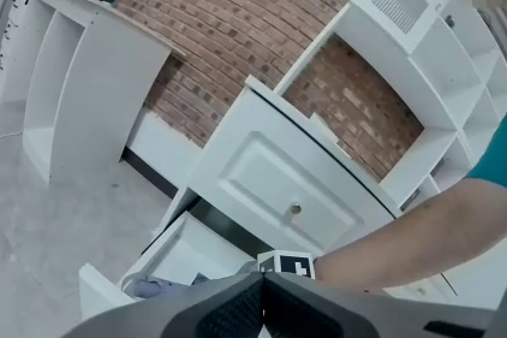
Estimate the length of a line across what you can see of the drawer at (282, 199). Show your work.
Real span ~ 21.5 cm
Edges: (254, 235), (322, 149)
Span in pixels = sqrt((322 - 254)**2 + (235 - 149)**2) = 110 px
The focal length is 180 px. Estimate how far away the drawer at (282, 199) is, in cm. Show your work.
Distance from the camera = focal length * real span / span in pixels = 180 * 21.5 / 110 = 35.2 cm
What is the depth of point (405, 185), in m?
0.743
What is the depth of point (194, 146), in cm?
99.5
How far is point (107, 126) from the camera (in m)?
0.685
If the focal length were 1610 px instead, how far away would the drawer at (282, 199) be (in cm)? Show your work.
Distance from the camera = focal length * real span / span in pixels = 1610 * 21.5 / 110 = 314.7 cm
